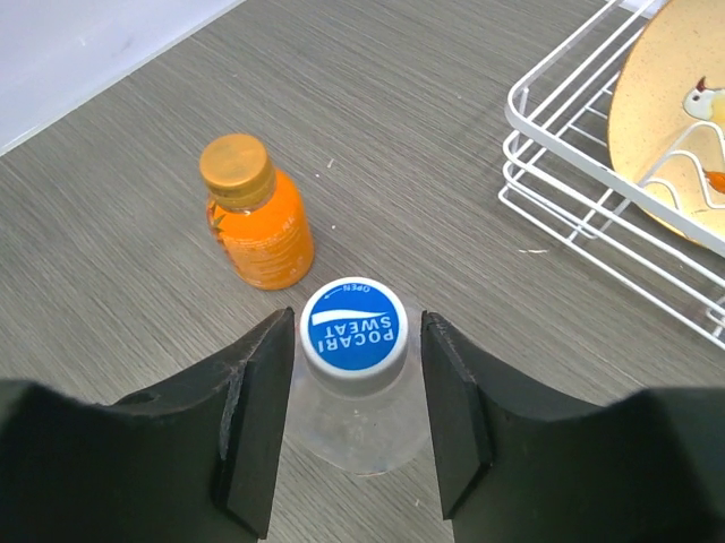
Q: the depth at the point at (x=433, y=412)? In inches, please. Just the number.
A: 4.9
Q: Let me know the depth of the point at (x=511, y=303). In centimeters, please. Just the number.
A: 32.7
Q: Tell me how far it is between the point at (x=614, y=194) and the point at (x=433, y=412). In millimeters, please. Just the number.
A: 311
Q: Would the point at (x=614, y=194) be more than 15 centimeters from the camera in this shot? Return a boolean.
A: True
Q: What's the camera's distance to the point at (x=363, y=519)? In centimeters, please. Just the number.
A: 26.7
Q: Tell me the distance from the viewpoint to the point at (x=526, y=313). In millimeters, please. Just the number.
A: 323
